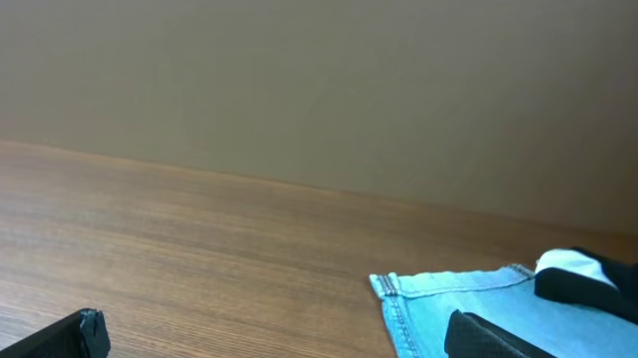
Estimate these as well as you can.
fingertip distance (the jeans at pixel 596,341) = 39.7 cm
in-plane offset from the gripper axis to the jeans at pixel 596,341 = right 29.4 cm, then down 19.5 cm
